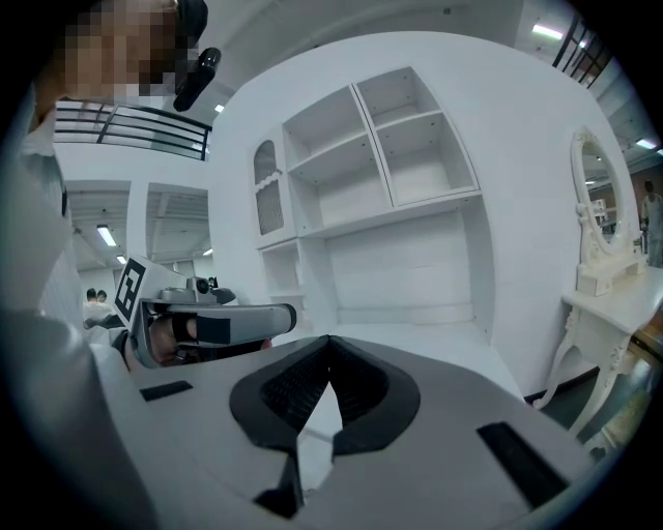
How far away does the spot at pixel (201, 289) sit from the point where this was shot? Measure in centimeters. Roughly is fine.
Approx. 15 cm.
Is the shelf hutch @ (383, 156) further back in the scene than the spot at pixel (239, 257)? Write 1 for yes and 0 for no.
0
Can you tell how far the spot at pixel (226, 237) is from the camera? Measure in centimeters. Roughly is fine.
Approx. 142 cm.
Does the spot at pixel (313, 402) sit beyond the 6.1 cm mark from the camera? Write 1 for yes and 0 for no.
1
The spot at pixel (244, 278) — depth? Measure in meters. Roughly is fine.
Approx. 1.31 m.
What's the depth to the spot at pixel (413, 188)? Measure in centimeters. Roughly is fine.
Approx. 64 cm.
